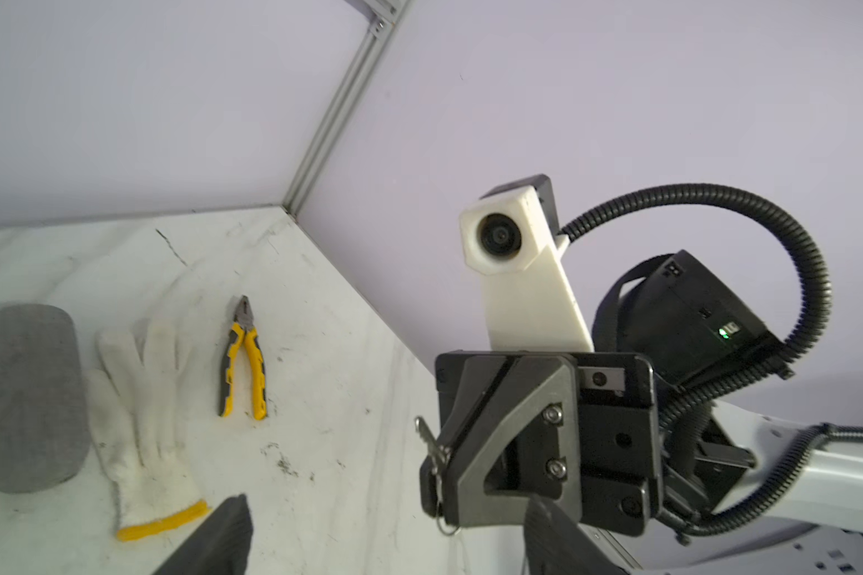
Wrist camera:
<question>how far left-right is the white glove at 136,431 relative to the hand
I need it in m.</question>
<answer>0.231 left</answer>
<question>Would moving the gripper 0.4 m in its pointing direction leave it still before the white glove at 136,431? Reply YES or NO.</question>
<answer>NO</answer>
